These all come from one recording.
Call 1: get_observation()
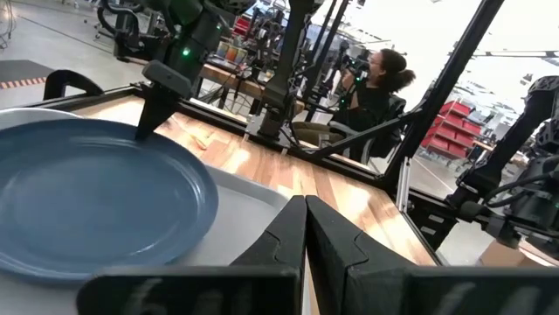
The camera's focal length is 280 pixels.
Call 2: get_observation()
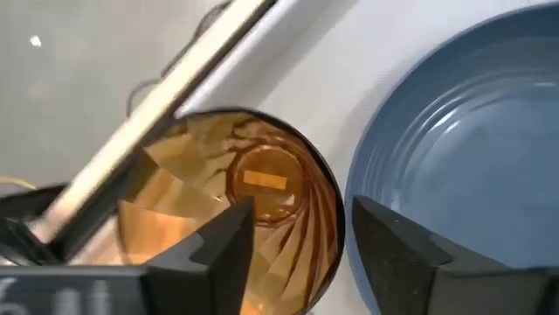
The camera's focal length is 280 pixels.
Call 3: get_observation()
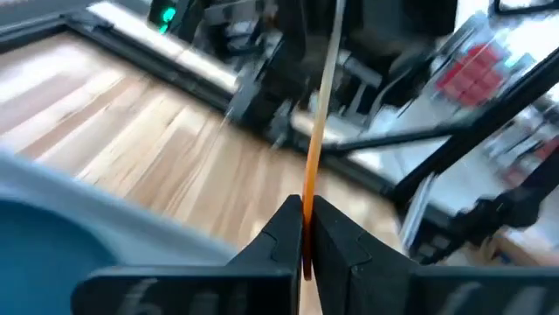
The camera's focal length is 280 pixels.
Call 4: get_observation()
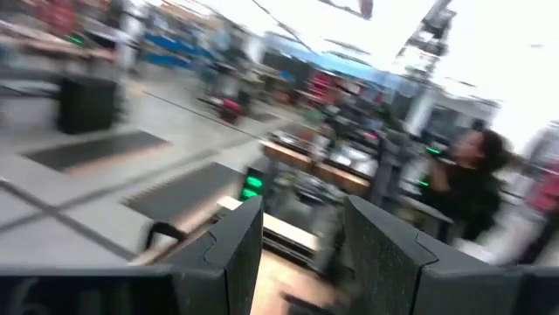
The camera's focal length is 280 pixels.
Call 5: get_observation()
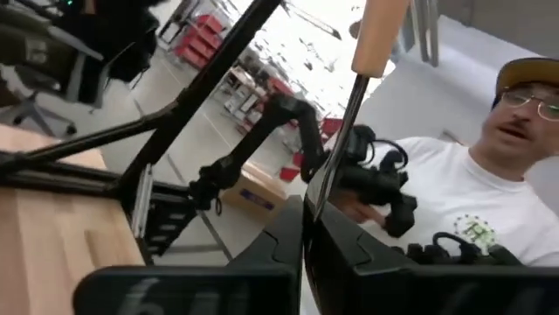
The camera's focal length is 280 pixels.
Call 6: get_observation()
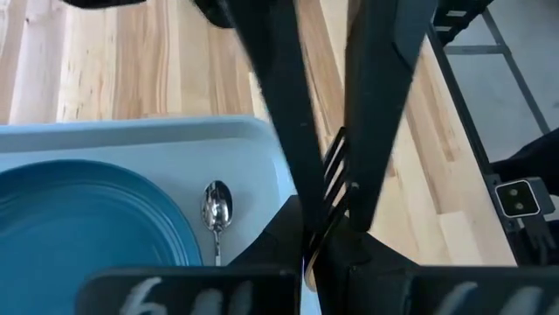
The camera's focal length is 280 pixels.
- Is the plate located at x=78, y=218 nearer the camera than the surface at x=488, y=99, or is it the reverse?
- Looks like the plate located at x=78, y=218.
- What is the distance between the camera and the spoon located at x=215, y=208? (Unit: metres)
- I'd say 0.30 m.
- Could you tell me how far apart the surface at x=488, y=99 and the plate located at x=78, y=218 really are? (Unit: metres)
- Best guess: 2.13 m.
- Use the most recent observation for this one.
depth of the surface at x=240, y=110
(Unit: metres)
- About 0.36 m from the camera.
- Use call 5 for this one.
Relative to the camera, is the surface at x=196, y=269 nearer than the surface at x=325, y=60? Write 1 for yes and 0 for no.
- 1
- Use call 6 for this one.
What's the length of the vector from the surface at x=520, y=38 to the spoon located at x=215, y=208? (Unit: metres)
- It's about 2.65 m.
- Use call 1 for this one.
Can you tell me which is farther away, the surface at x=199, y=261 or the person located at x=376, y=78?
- The more distant is the person located at x=376, y=78.
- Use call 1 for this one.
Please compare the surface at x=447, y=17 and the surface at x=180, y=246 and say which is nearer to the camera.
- The surface at x=180, y=246 is the nearer one.
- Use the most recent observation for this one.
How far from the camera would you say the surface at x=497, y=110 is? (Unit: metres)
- Roughly 1.72 m from the viewpoint.
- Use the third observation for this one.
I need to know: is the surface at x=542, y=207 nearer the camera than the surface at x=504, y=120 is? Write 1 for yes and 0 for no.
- 0
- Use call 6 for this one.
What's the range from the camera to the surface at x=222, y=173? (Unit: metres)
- Maybe 0.33 m.
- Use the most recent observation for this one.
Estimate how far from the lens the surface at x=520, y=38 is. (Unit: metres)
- Estimated at 2.01 m.
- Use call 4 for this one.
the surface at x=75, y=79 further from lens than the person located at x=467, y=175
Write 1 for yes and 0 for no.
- 1
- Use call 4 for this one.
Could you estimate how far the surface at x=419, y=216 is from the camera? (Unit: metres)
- It's about 1.99 m away.
